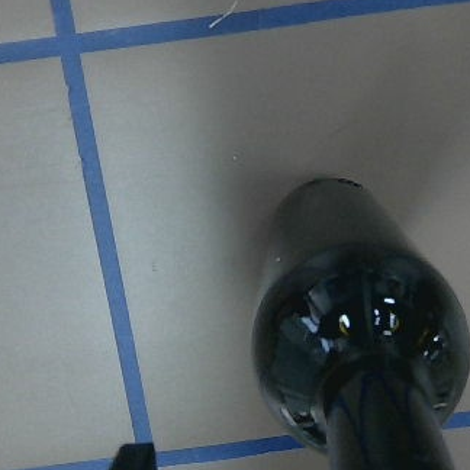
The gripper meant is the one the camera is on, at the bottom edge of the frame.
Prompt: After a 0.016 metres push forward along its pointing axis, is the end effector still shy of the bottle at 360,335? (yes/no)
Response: Yes

